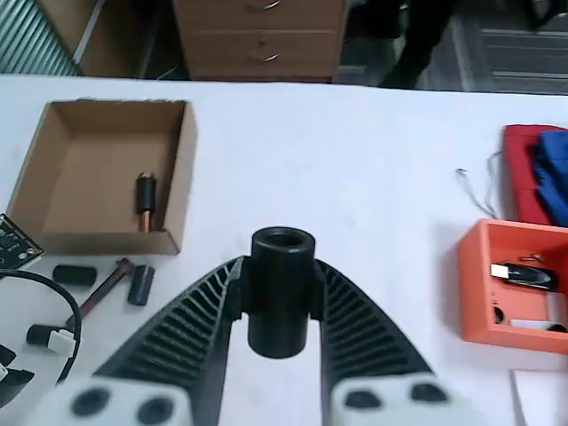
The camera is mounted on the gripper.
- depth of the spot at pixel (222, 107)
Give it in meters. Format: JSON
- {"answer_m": 0.484}
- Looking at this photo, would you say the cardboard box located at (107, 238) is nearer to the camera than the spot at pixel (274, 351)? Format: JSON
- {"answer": false}
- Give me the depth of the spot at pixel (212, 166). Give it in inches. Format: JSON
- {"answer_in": 17.5}
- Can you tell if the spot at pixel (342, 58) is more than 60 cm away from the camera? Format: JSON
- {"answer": true}
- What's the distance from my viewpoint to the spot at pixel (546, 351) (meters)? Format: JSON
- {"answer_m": 0.355}
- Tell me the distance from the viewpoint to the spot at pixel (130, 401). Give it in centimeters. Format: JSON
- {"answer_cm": 7.3}
